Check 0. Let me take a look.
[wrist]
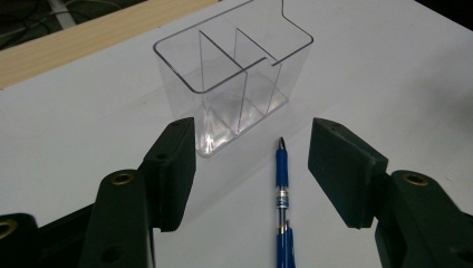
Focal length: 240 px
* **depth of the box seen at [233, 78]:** 0.168 meters
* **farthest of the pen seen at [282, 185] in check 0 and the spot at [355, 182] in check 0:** the pen seen at [282, 185] in check 0
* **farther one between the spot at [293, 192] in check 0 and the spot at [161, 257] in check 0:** the spot at [293, 192] in check 0
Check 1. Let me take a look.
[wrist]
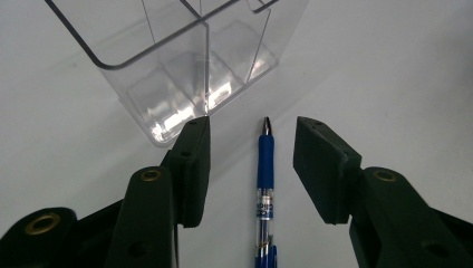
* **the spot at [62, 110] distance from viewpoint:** 0.176 meters
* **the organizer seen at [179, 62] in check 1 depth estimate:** 0.102 meters
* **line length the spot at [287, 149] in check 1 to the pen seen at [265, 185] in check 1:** 0.035 meters
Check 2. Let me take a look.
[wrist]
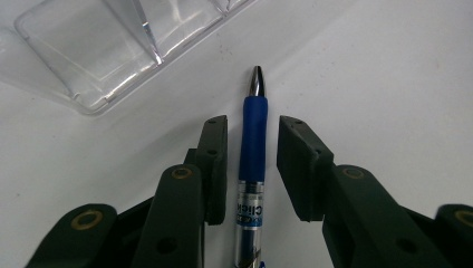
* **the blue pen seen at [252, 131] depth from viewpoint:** 0.108 meters
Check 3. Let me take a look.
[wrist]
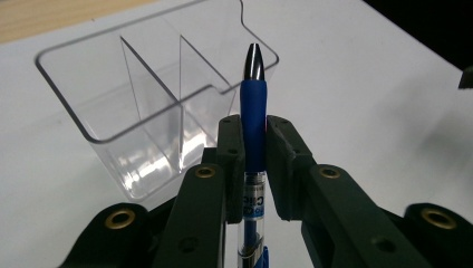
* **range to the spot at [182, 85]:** 0.214 meters
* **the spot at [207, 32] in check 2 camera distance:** 0.121 meters
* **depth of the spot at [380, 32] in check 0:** 0.367 meters
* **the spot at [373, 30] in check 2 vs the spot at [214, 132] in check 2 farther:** the spot at [373, 30] in check 2
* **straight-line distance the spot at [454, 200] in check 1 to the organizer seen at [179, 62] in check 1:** 0.227 meters
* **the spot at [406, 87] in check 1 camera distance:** 0.217 meters
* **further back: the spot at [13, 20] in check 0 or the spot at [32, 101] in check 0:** the spot at [13, 20] in check 0
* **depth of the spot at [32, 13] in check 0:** 1.277 meters
